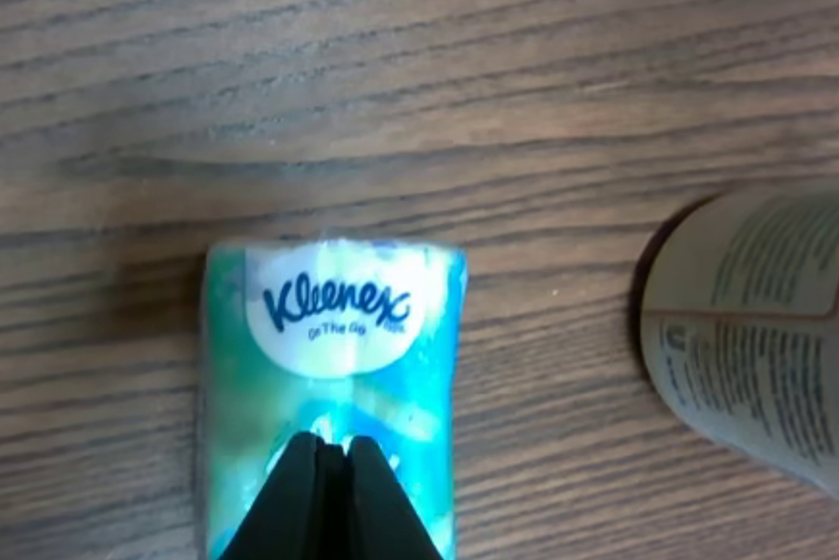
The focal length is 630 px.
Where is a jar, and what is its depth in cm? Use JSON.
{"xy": [797, 282], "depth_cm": 11.7}
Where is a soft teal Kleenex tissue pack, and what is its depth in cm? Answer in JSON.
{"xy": [334, 309], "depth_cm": 10.7}
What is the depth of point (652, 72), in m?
0.157
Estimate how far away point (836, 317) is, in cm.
10.8
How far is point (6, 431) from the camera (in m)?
0.131
